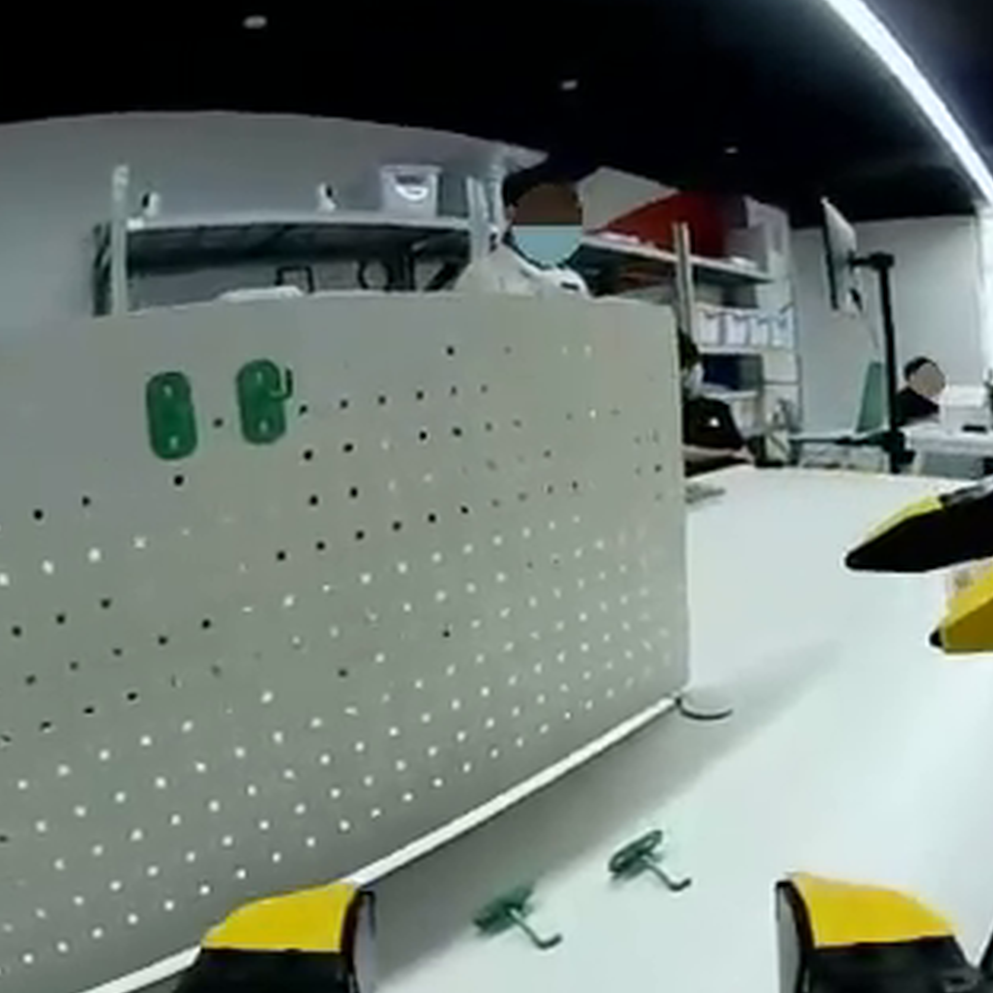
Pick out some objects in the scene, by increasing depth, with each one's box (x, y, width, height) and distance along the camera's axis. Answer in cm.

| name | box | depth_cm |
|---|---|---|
| green plastic hook | [146, 369, 51, 92] | 28.5 |
| green plastic hook | [236, 360, 57, 86] | 32.0 |
| green plastic hook | [474, 885, 89, 67] | 37.0 |
| green plastic hook | [608, 831, 83, 60] | 41.2 |
| black monitor | [821, 201, 42, 114] | 185.6 |
| white metal shelf | [95, 210, 678, 99] | 195.9 |

